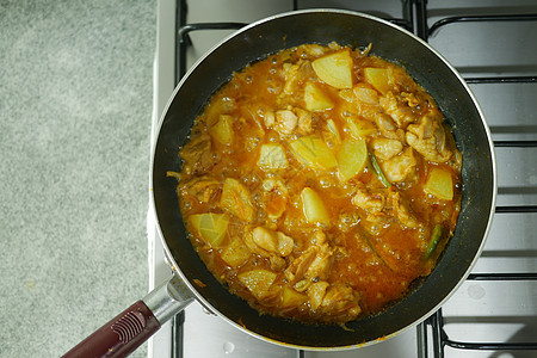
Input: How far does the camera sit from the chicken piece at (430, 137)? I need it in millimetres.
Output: approx. 668 mm
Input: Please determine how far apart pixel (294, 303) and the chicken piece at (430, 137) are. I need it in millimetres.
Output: approx. 180 mm
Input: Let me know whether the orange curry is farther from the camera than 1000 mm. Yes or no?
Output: no
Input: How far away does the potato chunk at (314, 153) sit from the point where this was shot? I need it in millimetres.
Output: approx. 670 mm
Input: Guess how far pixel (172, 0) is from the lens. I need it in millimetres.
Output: approx. 709 mm
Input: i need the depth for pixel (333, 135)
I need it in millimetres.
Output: approx. 677 mm
